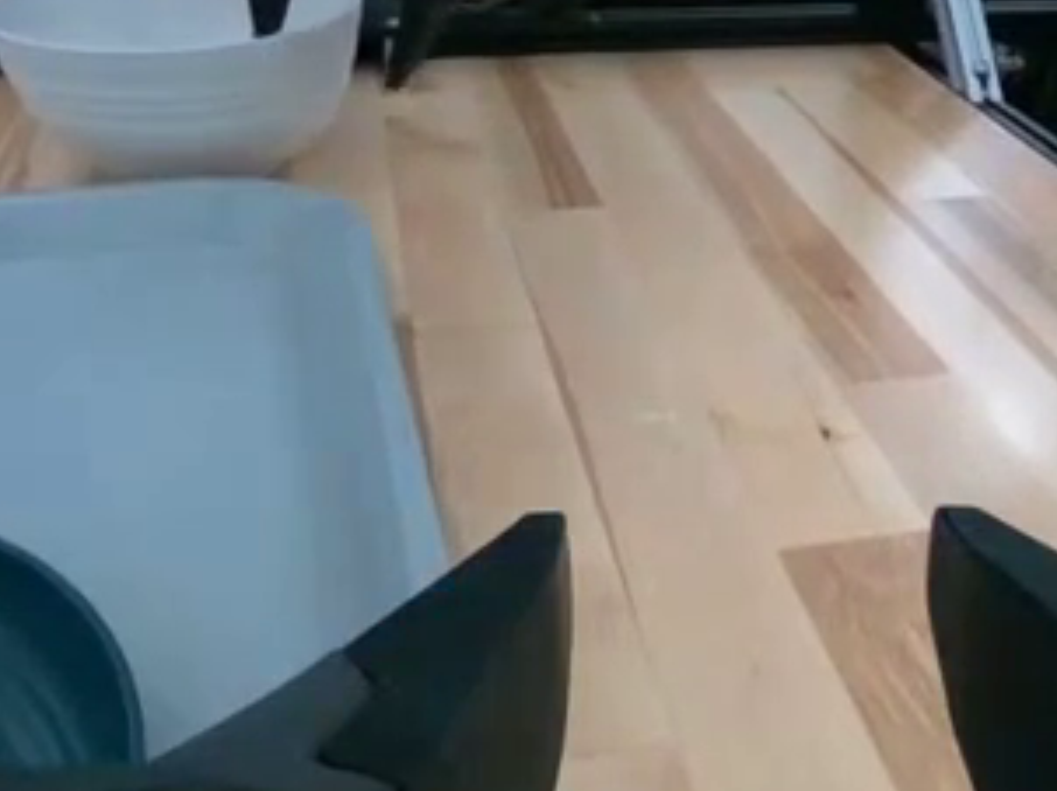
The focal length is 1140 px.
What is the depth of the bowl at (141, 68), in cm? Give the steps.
Physical span ≈ 13.1 cm
Edges: (6, 71), (353, 60)
Span in pixels = sqrt((353 - 6)^2 + (71 - 60)^2) = 347 px
Depth = focal length * physical span / span in pixels = 1140 * 13.1 / 347 = 43.0 cm
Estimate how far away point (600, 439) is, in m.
0.349
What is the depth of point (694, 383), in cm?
37.9
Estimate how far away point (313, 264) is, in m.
0.418
